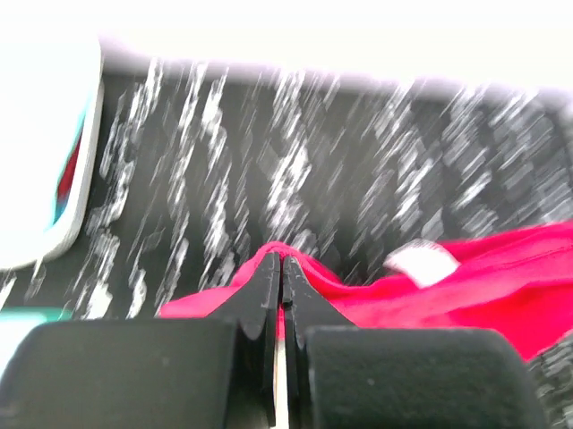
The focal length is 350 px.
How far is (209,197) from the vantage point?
0.56 metres

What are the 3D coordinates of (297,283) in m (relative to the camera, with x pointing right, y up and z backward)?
(0.003, -0.020, -0.105)

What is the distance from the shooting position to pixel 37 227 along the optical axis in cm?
42.3

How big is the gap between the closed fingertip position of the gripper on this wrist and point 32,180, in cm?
41.2

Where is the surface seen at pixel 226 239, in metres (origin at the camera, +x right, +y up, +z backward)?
(-0.095, -0.035, -0.546)

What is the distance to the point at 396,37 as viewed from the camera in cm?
55.7

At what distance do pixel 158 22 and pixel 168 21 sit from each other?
1.7 cm

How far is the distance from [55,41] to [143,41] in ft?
0.41

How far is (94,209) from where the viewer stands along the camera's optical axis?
1.748 feet

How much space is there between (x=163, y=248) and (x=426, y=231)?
43.3 centimetres

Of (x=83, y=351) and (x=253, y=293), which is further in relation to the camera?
(x=253, y=293)

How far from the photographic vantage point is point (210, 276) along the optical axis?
20.70 inches

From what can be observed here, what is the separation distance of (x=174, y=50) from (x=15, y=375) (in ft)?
2.10

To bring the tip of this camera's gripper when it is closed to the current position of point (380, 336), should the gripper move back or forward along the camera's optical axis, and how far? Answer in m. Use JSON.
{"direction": "back", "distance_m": 0.115}

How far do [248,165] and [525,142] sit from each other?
0.55 m

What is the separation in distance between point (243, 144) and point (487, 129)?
1.579 ft

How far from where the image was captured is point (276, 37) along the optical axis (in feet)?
1.81

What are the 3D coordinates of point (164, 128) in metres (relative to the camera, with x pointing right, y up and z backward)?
(-0.210, 0.153, -0.591)

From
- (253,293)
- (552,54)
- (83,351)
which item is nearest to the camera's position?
(83,351)

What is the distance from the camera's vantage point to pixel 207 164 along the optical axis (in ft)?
1.91

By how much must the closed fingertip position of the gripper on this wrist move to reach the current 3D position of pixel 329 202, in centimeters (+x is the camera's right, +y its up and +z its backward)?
(7.3, 4.5, -44.1)

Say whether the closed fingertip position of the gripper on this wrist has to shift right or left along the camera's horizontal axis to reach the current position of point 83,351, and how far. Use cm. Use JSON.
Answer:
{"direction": "left", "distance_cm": 1.7}

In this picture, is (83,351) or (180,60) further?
(180,60)

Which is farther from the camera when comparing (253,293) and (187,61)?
(187,61)

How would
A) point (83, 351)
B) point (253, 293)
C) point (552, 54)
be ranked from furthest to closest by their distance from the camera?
point (552, 54) > point (253, 293) > point (83, 351)

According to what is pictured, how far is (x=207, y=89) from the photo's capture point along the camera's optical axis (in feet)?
2.06

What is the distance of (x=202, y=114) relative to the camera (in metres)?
0.61
